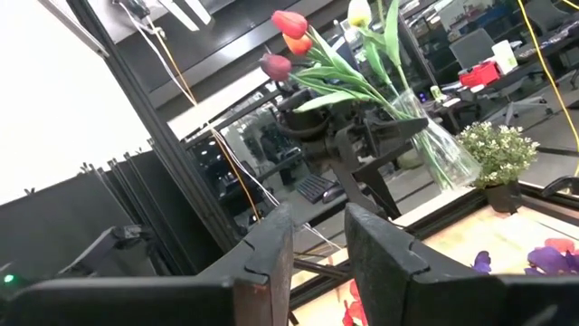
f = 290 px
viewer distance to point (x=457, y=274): 0.059 meters
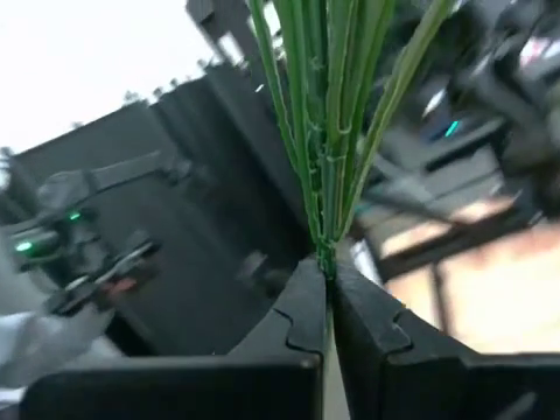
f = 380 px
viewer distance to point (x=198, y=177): 0.835 meters
